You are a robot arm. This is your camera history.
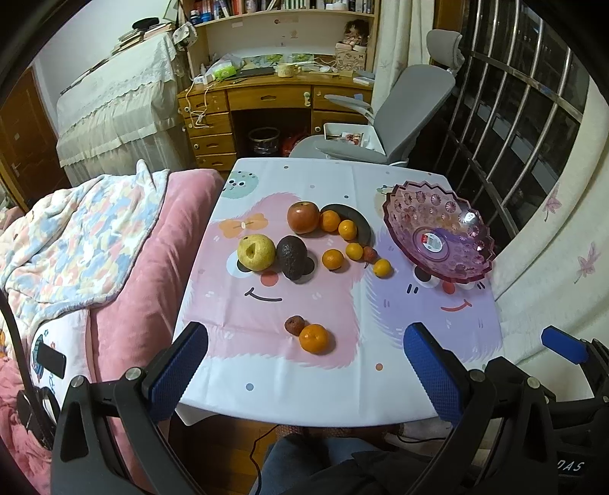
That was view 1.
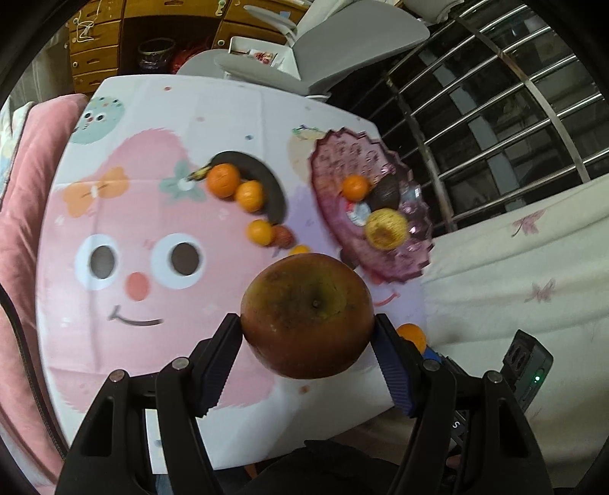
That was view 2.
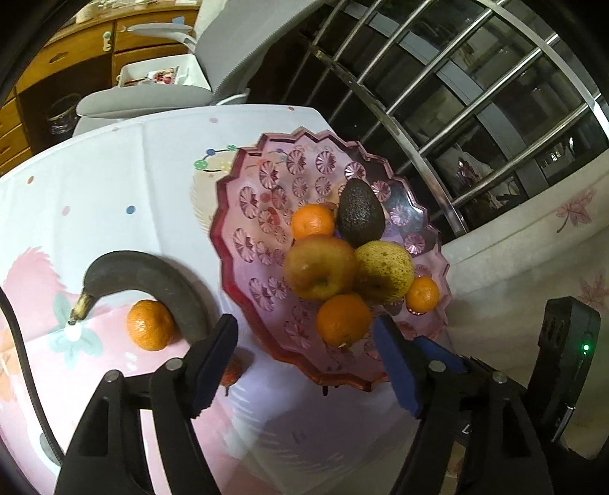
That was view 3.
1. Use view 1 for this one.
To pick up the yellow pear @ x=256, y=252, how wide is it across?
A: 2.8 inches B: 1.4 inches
A
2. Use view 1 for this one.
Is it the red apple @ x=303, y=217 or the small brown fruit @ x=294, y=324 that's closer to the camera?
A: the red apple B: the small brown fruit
B
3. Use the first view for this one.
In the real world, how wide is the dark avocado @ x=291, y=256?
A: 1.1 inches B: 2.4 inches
B
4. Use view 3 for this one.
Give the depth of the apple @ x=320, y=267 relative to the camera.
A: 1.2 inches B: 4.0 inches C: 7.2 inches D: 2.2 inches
C
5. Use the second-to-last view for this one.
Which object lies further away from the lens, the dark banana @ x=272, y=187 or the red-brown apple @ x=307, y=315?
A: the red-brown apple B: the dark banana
B
